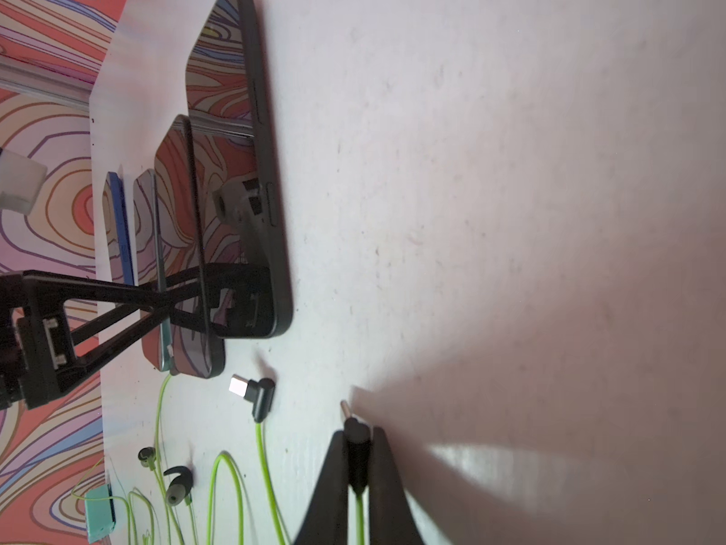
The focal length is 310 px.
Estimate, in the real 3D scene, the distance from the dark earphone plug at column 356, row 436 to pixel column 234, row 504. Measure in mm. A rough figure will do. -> 137 mm
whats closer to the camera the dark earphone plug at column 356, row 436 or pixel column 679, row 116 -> Pixel column 679, row 116
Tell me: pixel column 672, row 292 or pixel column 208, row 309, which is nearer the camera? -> Pixel column 672, row 292
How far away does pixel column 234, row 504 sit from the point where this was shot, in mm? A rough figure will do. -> 177 mm
